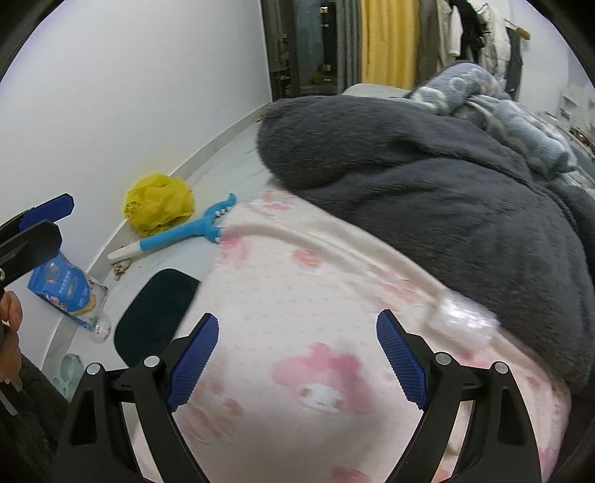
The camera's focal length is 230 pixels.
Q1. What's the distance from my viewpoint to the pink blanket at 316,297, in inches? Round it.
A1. 7 in.

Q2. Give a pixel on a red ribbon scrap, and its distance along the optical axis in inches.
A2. Red ribbon scrap not visible.

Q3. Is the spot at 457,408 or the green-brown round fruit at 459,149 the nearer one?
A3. No green-brown round fruit visible.

